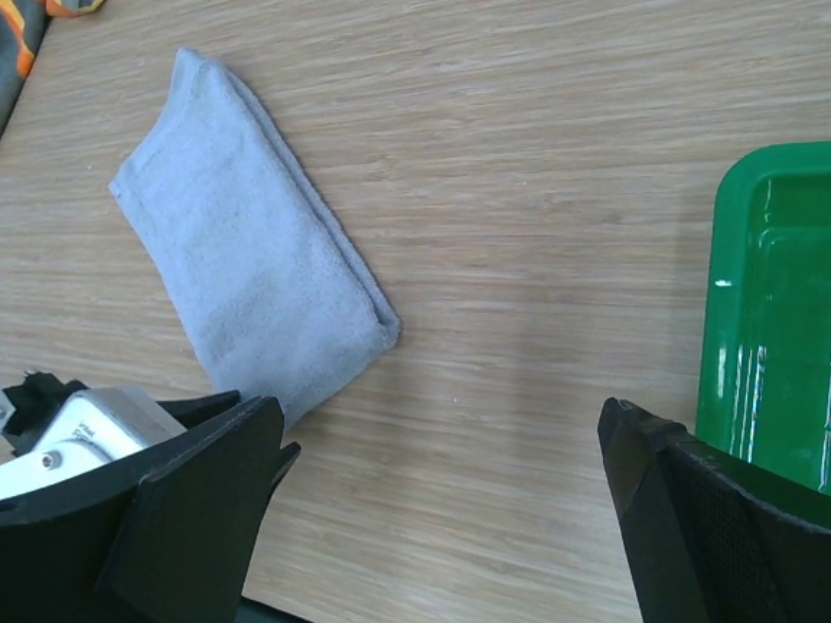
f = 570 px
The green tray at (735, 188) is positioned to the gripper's right.
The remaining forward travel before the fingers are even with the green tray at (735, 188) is 0.09 metres.
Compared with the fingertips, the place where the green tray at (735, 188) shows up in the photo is higher.
